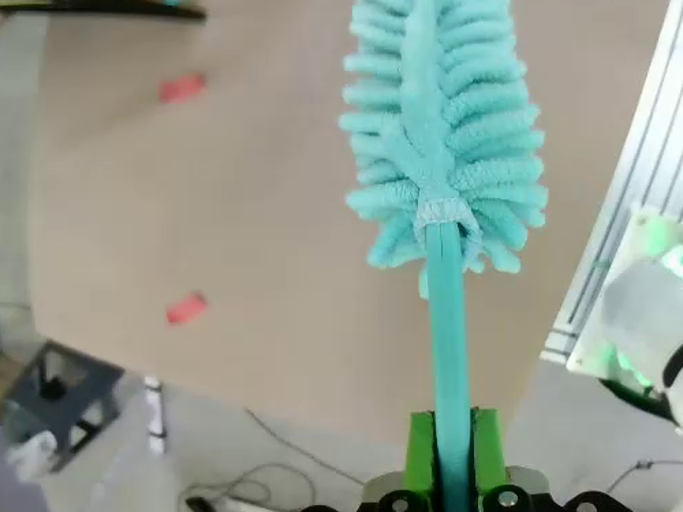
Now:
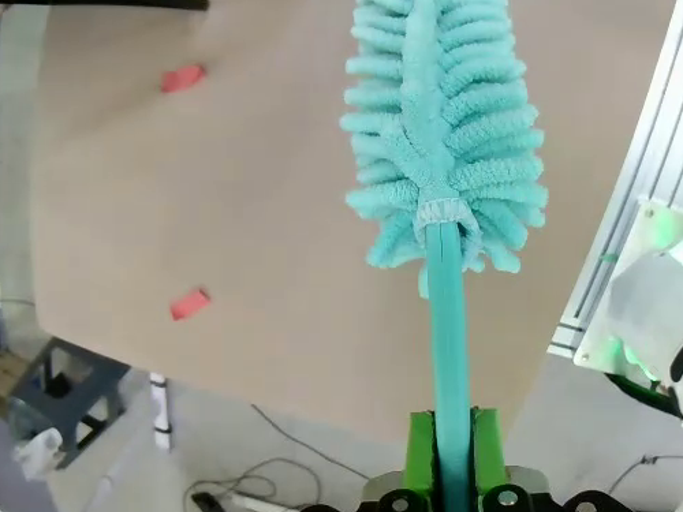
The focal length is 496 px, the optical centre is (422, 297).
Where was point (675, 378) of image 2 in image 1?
[667, 384]
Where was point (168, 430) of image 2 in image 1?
[163, 435]
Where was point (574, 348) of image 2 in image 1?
[567, 354]
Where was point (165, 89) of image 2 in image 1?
[164, 98]
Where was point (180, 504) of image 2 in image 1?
[174, 508]
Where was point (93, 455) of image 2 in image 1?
[87, 459]
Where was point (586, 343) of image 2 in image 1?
[580, 348]
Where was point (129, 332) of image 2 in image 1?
[126, 336]
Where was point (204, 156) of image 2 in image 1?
[202, 162]
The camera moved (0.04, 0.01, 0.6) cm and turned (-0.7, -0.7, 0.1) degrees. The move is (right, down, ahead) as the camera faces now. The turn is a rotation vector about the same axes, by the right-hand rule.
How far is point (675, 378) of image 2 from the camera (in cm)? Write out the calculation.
In image 1: (667, 384)
Lens distortion: too large to triangulate
Depth by eye ≈ 43.5 cm
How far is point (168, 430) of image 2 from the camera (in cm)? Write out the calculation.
In image 1: (163, 435)
Lens distortion: too large to triangulate
Depth by eye ≈ 168.3 cm
